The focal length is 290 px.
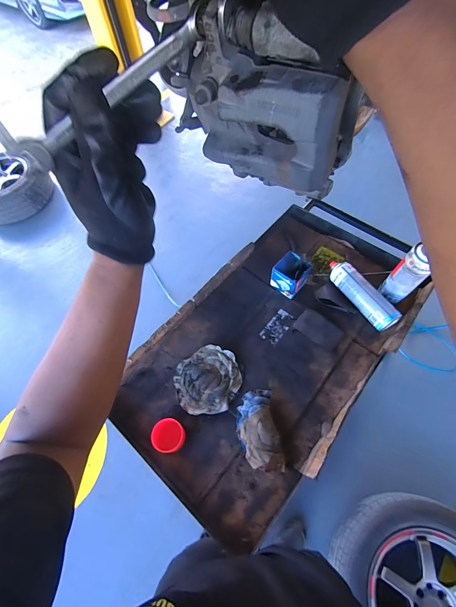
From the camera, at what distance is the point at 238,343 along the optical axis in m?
0.752

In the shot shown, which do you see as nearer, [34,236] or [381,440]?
[381,440]

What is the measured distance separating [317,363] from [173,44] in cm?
65.7

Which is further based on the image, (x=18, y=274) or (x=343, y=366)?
(x=18, y=274)

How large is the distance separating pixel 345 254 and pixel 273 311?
287 millimetres

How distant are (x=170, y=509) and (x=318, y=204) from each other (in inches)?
52.19

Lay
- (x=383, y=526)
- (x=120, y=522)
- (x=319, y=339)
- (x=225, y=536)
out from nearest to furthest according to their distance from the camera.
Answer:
(x=225, y=536) → (x=319, y=339) → (x=383, y=526) → (x=120, y=522)

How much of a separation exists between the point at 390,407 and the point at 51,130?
1394 millimetres

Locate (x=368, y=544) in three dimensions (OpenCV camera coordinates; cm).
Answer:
(47.8, 82.1, 98.3)

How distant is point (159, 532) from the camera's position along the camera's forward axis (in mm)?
1161

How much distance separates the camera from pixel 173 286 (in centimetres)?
201.8

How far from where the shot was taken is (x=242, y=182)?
209.4 cm

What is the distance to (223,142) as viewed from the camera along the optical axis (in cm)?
25.7

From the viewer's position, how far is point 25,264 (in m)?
1.864

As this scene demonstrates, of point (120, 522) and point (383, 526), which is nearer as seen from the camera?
point (383, 526)

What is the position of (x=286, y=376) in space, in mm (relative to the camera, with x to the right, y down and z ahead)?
(142, 178, 699)

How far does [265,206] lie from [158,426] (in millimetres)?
1632

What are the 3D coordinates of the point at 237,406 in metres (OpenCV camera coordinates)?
(0.022, 0.238, 0.667)

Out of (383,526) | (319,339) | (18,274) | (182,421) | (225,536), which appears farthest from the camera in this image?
(18,274)

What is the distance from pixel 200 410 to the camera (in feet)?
2.192

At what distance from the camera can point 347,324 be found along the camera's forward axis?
74.8 centimetres

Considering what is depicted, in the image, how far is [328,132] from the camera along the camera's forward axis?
20.3 centimetres

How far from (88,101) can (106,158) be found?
0.109ft
